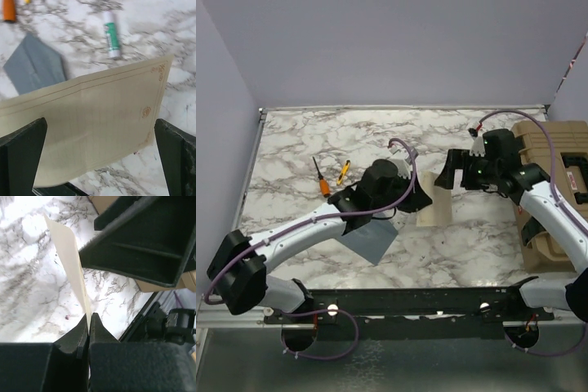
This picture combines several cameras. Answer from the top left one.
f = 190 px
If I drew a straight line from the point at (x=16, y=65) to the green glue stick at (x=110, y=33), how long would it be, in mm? They're about 271 mm apart.
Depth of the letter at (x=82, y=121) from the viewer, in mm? The letter at (x=82, y=121) sits about 176 mm away.
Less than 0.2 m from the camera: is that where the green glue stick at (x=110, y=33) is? no
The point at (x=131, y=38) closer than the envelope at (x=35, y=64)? yes
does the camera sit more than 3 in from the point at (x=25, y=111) yes
